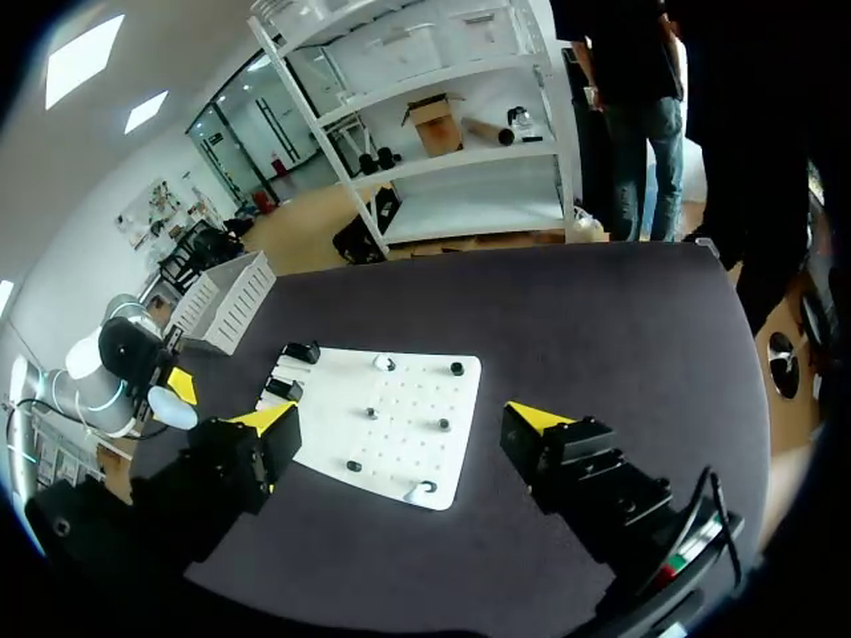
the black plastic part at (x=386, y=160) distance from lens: 132.9cm
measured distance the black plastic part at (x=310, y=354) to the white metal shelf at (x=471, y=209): 147.1cm
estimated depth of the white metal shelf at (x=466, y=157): 115.3cm
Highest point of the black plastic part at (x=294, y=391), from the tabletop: 4.3cm
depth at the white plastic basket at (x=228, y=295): 47.0cm
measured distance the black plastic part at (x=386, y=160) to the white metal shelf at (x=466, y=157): 43.0cm
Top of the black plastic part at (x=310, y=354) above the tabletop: 3.5cm
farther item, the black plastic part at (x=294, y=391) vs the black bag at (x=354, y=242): the black bag
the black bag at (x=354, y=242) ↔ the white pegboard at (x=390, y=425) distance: 169.0cm
